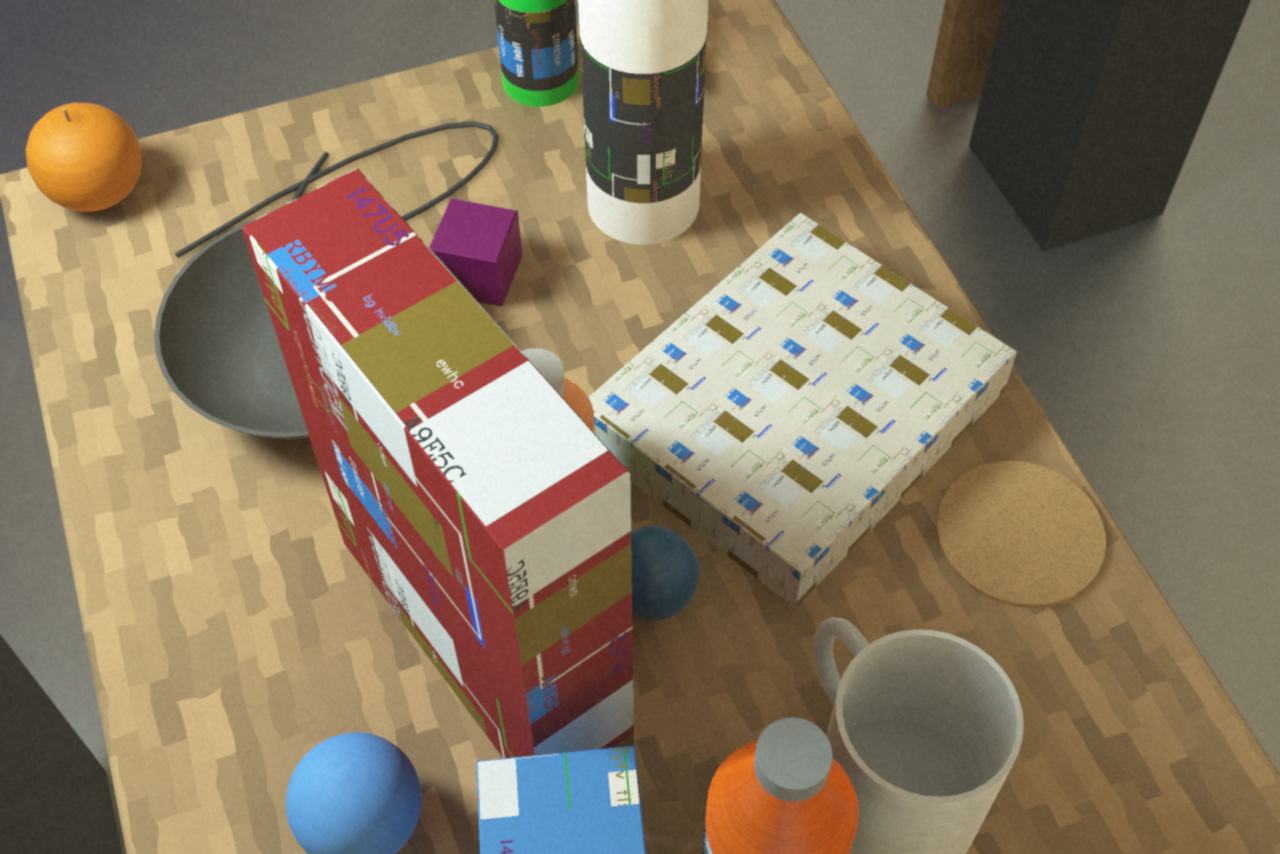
Q: Find the distance between the bottle seen at (781,796) and the camera. [inches]
A: 23
Q: I'm wondering how far the point at (534,21) is from the ball seen at (353,797). [inches]
A: 21
Q: Check the photo: how much farther is the point at (534,21) than the point at (593,492)? [inches]
A: 17
Q: Which is farther out, the ball seen at (353,797) or the box seen at (798,404)?
A: box
Q: Which lies at the greater depth: the point at (898,244) or the point at (1074,596)?
A: point at (898,244)
Q: Which one is more distant from the lens: the point at (422,576) or the point at (1064,250)?
A: point at (1064,250)
